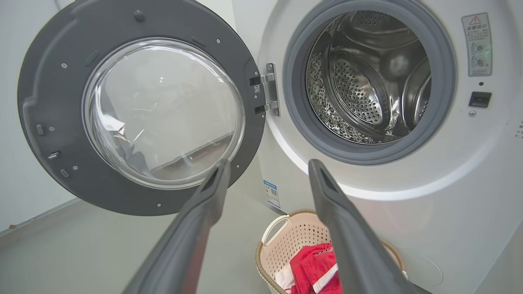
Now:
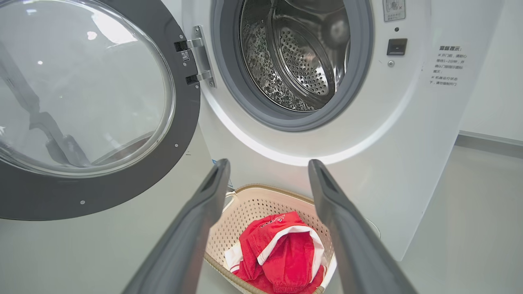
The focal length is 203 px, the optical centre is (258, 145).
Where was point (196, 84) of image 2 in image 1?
[263, 114]
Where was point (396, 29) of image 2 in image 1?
[480, 83]
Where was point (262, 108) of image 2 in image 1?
[323, 138]
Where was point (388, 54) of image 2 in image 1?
[470, 104]
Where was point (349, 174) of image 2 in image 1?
[416, 213]
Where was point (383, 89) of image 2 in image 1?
[461, 136]
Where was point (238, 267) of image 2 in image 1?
[289, 291]
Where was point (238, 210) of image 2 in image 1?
[290, 234]
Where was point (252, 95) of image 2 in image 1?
[313, 125]
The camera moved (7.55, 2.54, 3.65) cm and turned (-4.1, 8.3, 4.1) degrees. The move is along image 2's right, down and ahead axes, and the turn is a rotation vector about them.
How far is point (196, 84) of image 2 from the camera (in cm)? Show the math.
Match in image 1: (263, 114)
Lens distortion: small
With the camera's turn undone = (263, 114) rotated by (4.1, -8.3, -4.1) degrees = (231, 99)
Disparity in x = 231 - 196 = 35 px
Pixels from centre = 231 - 258 = -27 px
Depth = (focal length * move right - pixels from centre * move ahead) / disparity = (203 * 7.55 - (-27) * 3.65) / 35 = (1532.65 - (-98.55)) / 35 = 1631.2 / 35 = 46.6 cm
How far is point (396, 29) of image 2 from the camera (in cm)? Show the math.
Match in image 1: (480, 83)
Lens distortion: too large to triangulate
Depth ~ 24.6 cm
